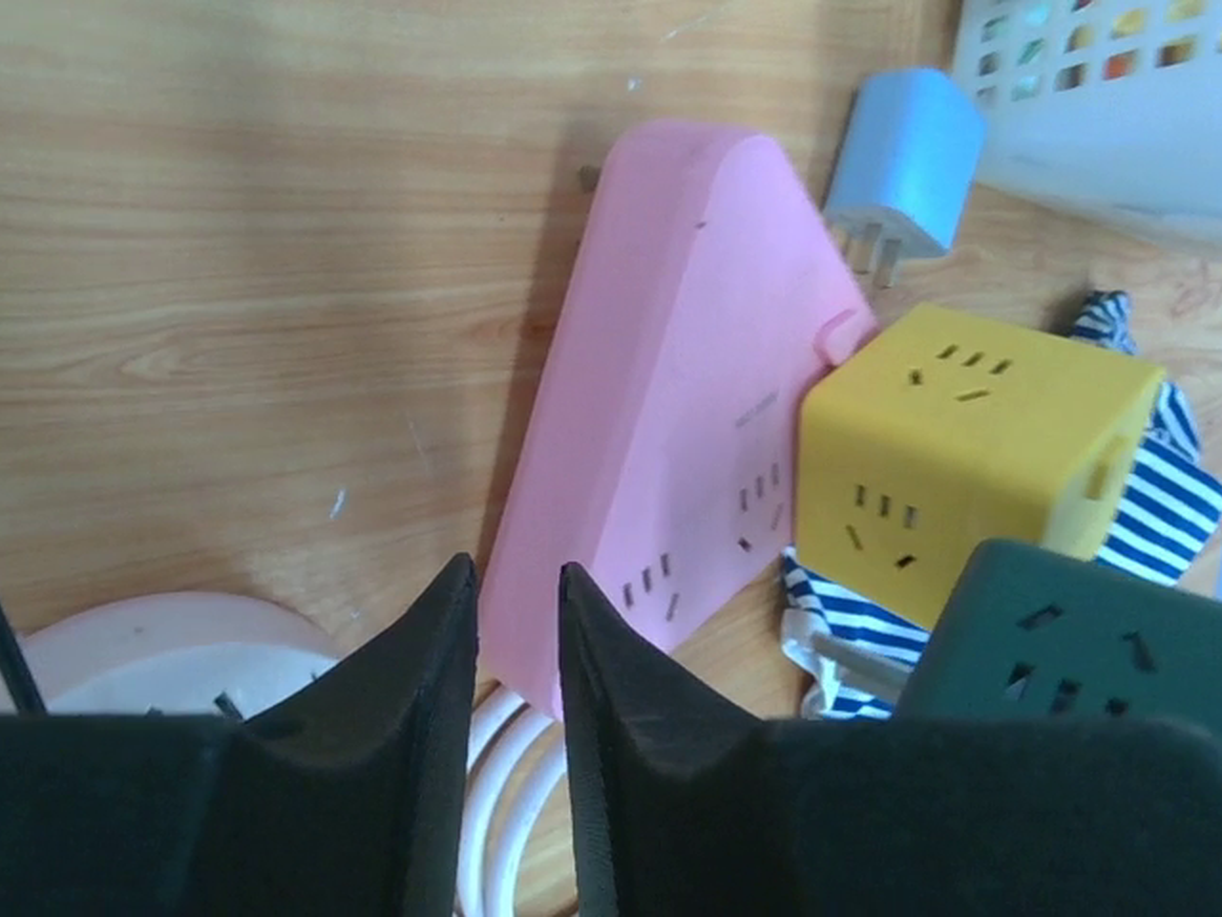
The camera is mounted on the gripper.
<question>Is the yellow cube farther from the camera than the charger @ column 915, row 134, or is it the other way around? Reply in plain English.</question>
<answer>Of the two, the yellow cube and the charger @ column 915, row 134, the farther is the charger.</answer>
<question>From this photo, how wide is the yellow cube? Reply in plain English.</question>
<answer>The estimated width of the yellow cube is 7.5cm.</answer>
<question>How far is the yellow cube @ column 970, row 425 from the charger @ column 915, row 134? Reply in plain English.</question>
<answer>The yellow cube @ column 970, row 425 and the charger @ column 915, row 134 are 10.5cm apart.</answer>
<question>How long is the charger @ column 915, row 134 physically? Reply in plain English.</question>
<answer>End to end, the charger @ column 915, row 134 spans about 6.3cm.</answer>
